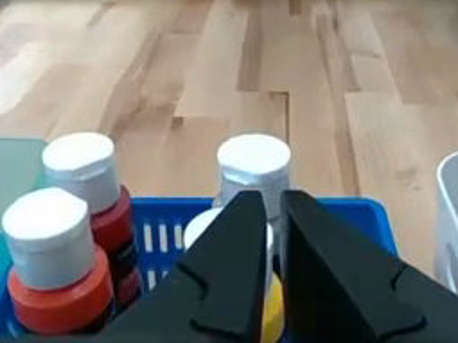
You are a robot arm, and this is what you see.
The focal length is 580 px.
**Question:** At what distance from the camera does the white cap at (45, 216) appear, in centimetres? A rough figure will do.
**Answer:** 18

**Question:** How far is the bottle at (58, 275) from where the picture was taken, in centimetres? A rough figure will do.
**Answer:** 18

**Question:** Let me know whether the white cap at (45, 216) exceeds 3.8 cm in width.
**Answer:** No.

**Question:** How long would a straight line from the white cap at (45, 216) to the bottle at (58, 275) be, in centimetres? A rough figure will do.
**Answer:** 2

